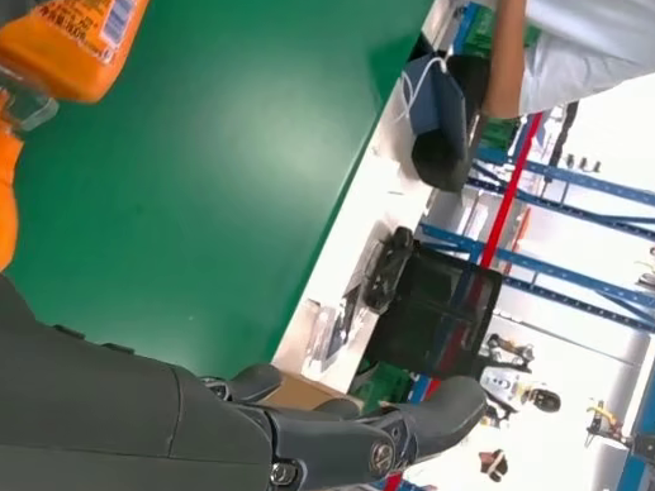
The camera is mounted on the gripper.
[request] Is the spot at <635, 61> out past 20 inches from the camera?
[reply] Yes
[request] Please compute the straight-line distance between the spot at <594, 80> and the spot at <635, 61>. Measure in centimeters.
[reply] 8.2 centimeters
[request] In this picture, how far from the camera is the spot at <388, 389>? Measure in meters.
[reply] 2.318 meters
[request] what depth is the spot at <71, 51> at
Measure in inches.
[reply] 10.7 inches
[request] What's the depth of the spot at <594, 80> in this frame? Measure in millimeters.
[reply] 1047 millimeters
